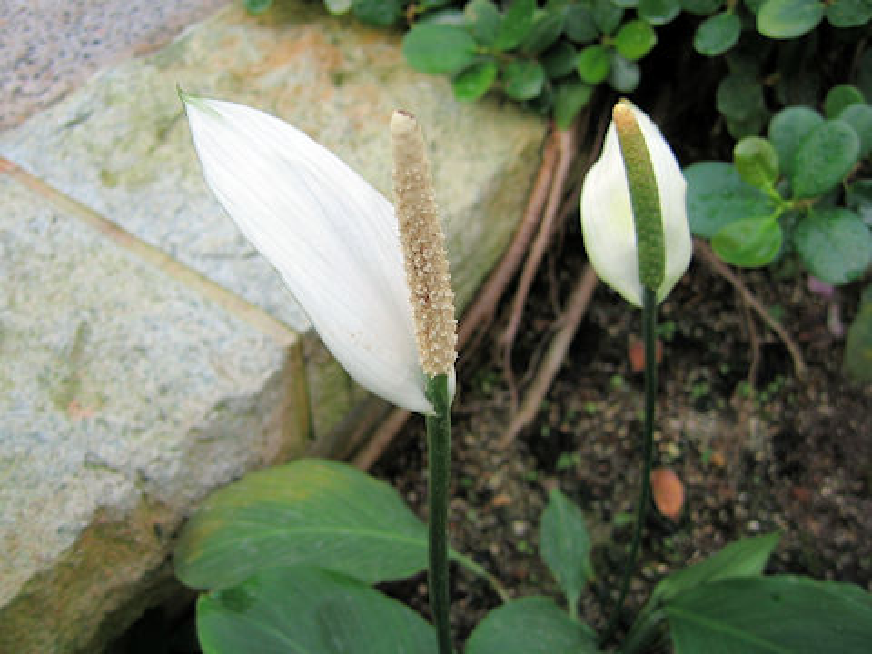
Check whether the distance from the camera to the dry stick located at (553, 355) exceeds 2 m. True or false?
false
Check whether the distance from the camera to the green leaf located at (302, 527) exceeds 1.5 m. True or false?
false
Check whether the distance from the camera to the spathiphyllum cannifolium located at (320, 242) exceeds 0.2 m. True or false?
true
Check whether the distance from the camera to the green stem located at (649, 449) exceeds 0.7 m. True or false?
false
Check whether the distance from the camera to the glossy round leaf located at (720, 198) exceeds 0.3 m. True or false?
true
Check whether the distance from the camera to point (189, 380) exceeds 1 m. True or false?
false
